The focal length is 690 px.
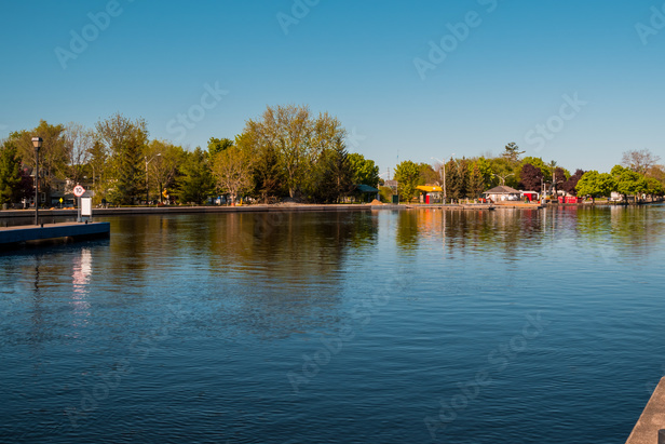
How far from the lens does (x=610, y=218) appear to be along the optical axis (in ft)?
226

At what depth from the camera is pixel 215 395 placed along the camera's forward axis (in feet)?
32.4

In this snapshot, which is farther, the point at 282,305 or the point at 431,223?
the point at 431,223

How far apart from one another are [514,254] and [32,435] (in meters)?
24.4

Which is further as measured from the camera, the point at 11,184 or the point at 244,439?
the point at 11,184

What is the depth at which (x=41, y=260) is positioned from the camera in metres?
30.3

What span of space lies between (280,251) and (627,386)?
24355 millimetres

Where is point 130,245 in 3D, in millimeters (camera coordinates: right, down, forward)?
(-10568, 1218, 37802)

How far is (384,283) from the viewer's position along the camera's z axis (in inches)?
845

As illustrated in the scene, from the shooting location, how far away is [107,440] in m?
8.34

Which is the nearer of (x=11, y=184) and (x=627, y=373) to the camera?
(x=627, y=373)

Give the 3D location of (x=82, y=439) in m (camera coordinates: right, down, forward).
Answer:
(-2.84, 2.48, 8.40)

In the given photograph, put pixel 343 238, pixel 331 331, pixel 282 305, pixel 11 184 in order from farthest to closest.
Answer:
1. pixel 11 184
2. pixel 343 238
3. pixel 282 305
4. pixel 331 331

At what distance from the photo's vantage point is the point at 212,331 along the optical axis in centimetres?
1443

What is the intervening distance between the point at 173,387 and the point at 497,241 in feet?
99.6

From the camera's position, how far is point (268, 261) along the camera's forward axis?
28.0 metres

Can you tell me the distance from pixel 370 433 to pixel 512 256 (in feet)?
72.8

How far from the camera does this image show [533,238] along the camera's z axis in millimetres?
40253

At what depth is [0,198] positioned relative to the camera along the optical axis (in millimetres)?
82191

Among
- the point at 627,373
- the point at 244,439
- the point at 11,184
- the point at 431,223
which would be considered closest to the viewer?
the point at 244,439

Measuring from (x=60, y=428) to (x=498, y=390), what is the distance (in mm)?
5616

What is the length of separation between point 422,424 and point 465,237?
34.7 metres

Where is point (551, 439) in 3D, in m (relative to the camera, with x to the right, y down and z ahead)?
(2.47, 2.45, 7.70)
